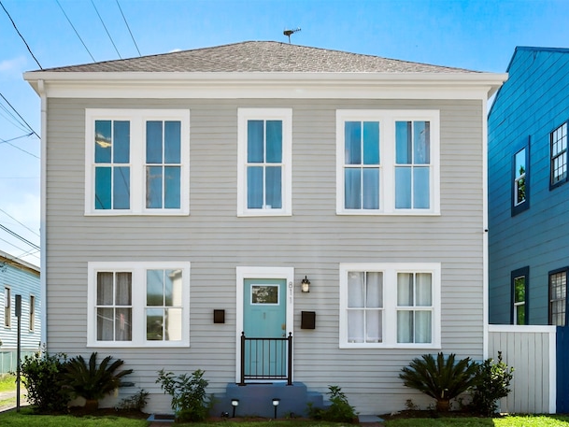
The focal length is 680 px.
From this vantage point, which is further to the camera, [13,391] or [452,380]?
[13,391]

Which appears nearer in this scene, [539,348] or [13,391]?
[539,348]

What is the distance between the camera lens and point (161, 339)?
1194cm

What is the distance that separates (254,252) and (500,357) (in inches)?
183

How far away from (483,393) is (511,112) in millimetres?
7796

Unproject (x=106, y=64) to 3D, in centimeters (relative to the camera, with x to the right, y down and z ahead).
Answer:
(-327, -276, 1255)

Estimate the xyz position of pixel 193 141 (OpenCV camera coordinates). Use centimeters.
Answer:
(-161, -128, 1211)

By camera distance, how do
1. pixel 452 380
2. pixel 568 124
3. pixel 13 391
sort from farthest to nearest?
pixel 13 391 → pixel 568 124 → pixel 452 380

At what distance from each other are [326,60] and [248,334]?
5.49m

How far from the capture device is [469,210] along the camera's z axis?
12118 millimetres

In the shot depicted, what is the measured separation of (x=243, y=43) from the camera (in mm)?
14941

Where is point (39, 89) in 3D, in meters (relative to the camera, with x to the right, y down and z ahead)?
(-4.29, -2.18, 11.92)

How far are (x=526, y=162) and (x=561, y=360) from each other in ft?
16.2

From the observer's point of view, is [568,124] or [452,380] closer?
[452,380]

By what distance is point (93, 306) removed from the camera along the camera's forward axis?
1196 centimetres

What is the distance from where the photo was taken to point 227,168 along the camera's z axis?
12.1 meters

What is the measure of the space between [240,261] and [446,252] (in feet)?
11.9

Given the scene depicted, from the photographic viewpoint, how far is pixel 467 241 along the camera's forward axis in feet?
39.6

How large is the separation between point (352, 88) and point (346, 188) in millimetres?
1779

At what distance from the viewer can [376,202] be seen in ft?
40.0

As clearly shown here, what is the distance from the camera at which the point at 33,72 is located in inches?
468

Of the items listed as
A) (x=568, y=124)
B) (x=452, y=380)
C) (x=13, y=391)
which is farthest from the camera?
(x=13, y=391)

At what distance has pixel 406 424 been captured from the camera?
10540 millimetres
